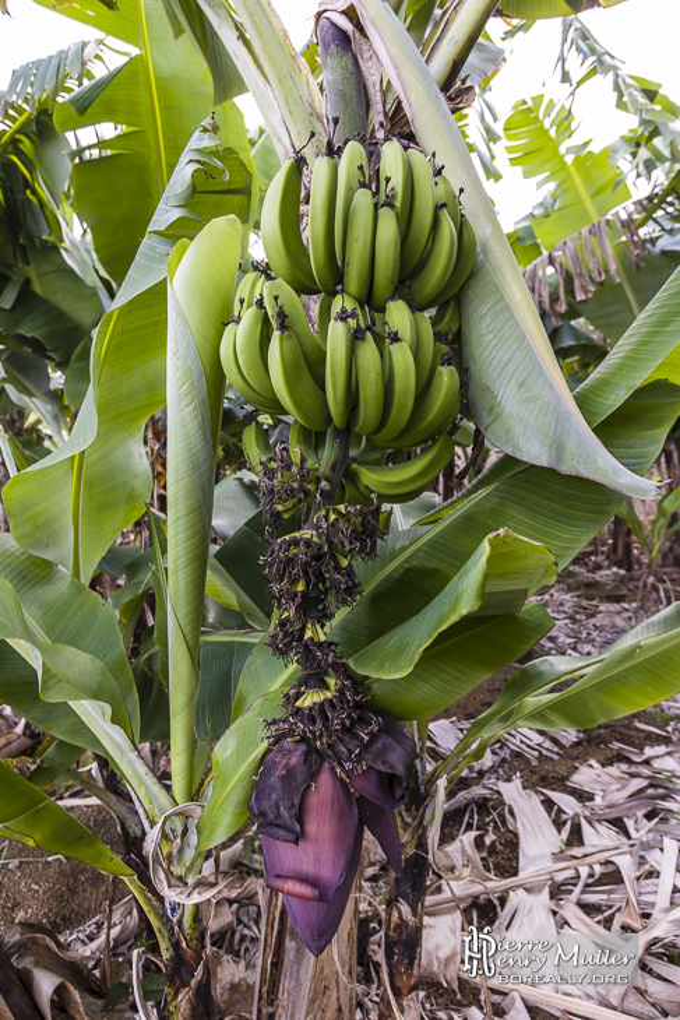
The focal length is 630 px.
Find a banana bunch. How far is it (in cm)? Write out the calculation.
Position in the image: (346, 382)
Opposite edges: (232, 320), (450, 443)
Size in pixels = √((450 − 232)² + (443 − 320)²) = 250 px
True size ≈ 34.0 cm
Distance = focal length × true size ÷ size in pixels = 630 × 34.0 ÷ 250 = 85.7 cm
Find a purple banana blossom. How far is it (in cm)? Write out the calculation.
Position in the image: (328, 825)
Opposite edges: (289, 917), (376, 713)
Size in pixels = √((376 − 289)² + (917 − 713)²) = 222 px
True size ≈ 27.2 cm
Distance = focal length × true size ÷ size in pixels = 630 × 27.2 ÷ 222 = 77.2 cm
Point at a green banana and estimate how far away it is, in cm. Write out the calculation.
Position in the image: (324, 224)
Opposite edges: (323, 157), (324, 292)
Size in pixels = √((324 − 323)² + (292 − 157)²) = 135 px
True size ≈ 18.4 cm
Distance = focal length × true size ÷ size in pixels = 630 × 18.4 ÷ 135 = 85.9 cm
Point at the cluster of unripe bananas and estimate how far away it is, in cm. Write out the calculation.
Position in the image: (358, 316)
Opposite edges: (352, 498), (360, 146)
Size in pixels = √((360 − 352)² + (498 − 146)²) = 352 px
True size ≈ 48.4 cm
Distance = focal length × true size ÷ size in pixels = 630 × 48.4 ÷ 352 = 86.6 cm
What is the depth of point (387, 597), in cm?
97.7
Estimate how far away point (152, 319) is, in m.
1.06
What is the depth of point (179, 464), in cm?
86.7
